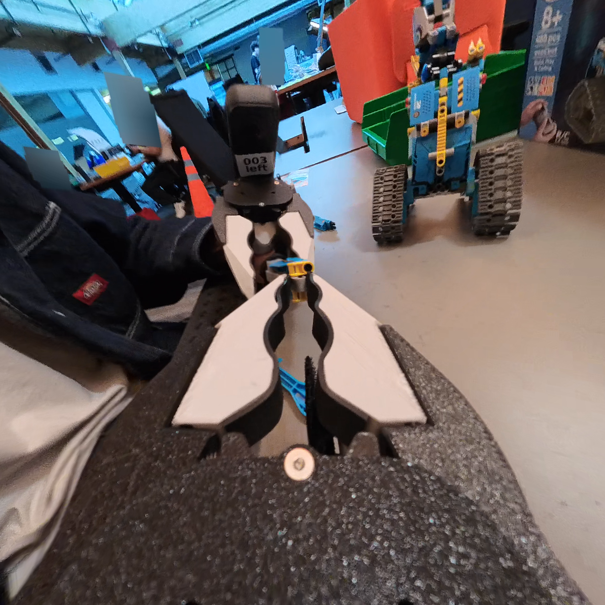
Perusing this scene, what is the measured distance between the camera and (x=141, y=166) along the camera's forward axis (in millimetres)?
2880

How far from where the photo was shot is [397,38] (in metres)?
0.535

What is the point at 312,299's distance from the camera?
12.6cm

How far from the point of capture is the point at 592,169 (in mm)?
331

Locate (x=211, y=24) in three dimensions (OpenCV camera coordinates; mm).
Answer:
(-1759, -5362, 4894)

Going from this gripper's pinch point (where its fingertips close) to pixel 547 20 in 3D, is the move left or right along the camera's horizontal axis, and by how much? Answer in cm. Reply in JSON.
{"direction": "right", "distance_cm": 33.3}

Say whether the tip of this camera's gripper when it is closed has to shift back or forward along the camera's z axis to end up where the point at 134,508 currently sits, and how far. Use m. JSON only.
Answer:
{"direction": "back", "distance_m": 0.107}

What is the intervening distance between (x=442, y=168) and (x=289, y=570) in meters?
0.347

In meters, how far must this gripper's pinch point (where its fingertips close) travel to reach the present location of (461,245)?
0.253

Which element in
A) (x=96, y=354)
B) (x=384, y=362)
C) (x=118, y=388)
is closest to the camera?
(x=384, y=362)

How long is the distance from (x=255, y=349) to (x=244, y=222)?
18.7 cm

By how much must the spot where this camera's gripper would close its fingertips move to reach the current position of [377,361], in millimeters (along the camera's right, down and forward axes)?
(24, 34, -72)

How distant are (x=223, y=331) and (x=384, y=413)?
60 mm

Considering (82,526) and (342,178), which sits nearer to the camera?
(82,526)

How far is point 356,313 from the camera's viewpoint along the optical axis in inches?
3.99

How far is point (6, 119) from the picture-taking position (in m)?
3.949

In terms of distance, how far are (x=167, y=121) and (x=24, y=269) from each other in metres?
1.024

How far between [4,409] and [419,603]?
35.1 cm

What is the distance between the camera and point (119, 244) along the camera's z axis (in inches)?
16.13

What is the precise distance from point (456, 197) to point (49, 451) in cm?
59.9

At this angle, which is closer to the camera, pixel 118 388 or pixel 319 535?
pixel 319 535

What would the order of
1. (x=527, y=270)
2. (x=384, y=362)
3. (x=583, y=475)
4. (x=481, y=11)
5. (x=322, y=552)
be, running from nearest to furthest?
(x=322, y=552) → (x=384, y=362) → (x=583, y=475) → (x=527, y=270) → (x=481, y=11)

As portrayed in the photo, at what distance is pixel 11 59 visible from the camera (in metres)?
4.049

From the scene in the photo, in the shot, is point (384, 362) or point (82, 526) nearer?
point (82, 526)

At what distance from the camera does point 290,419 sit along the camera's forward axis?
0.217 metres

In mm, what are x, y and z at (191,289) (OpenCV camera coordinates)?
(-241, -28, 549)

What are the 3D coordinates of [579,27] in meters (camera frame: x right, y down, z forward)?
(0.345, -0.341, 0.315)
